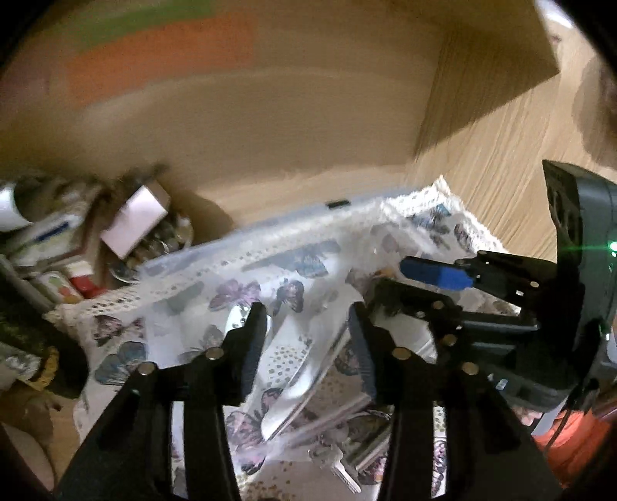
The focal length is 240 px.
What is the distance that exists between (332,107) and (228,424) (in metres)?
0.373

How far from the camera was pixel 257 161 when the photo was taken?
28.7cm

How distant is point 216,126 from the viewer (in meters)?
0.227

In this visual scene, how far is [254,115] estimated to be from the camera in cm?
24.1

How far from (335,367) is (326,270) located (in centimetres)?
11.5

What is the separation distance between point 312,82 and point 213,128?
0.433ft

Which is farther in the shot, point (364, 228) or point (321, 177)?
point (321, 177)

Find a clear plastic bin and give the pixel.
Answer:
(239, 254)

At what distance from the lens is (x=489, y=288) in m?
0.131

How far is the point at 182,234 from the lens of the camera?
8.96 inches

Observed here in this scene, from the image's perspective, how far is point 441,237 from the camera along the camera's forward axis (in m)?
0.342

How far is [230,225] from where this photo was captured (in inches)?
13.09

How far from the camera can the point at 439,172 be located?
1.216 feet

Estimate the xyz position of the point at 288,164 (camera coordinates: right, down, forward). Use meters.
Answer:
(-0.028, -0.118, 0.314)

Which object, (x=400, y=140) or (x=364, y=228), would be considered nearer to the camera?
(x=364, y=228)

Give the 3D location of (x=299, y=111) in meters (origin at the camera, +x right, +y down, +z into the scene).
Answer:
(-0.011, -0.174, 0.262)

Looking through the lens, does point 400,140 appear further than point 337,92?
Yes

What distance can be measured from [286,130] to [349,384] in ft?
0.967
